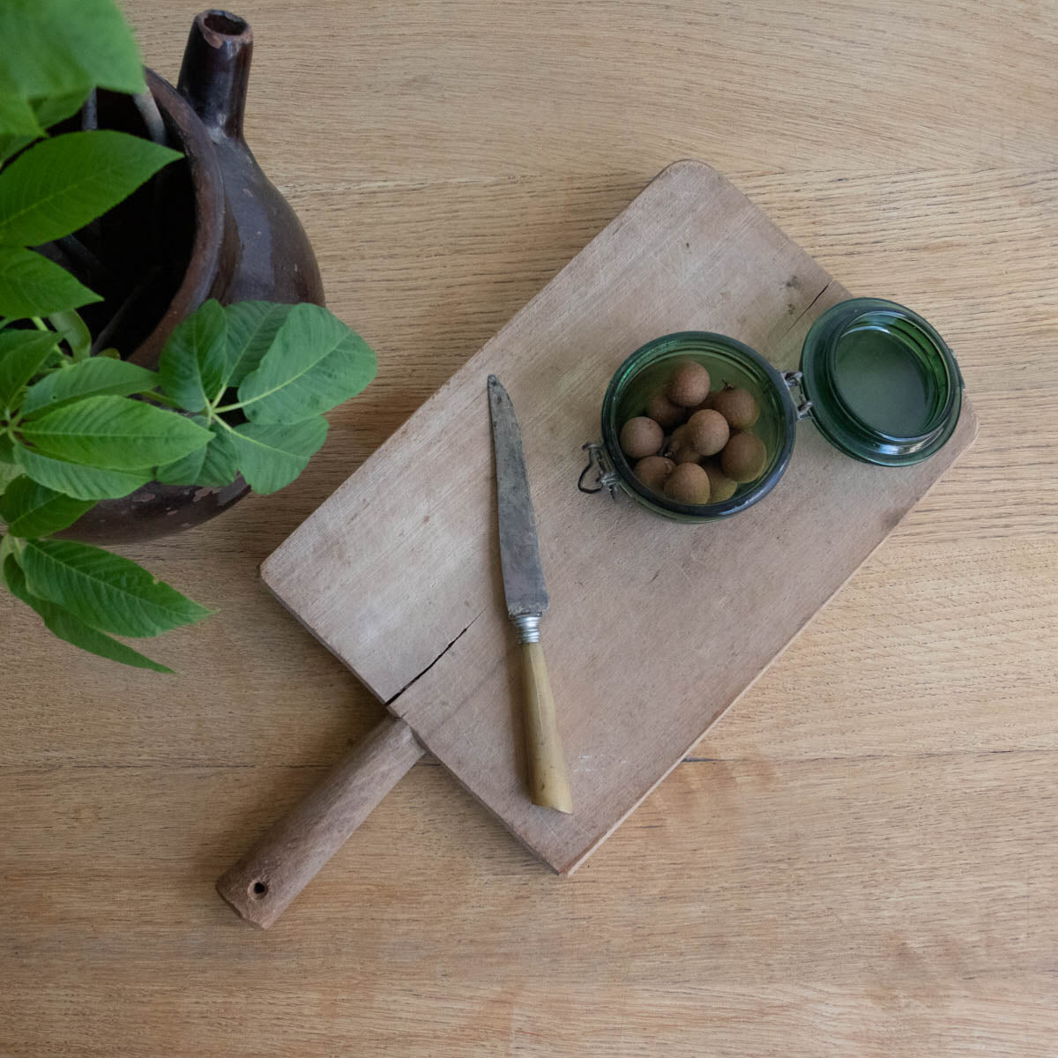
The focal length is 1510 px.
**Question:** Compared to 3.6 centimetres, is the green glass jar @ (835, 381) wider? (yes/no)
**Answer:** Yes

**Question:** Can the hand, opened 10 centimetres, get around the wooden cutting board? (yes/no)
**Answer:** No

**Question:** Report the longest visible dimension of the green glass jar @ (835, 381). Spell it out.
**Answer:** Nineteen centimetres

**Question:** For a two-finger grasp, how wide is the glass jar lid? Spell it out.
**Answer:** Nine centimetres

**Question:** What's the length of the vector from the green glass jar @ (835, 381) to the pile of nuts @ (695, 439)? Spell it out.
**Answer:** Eight centimetres

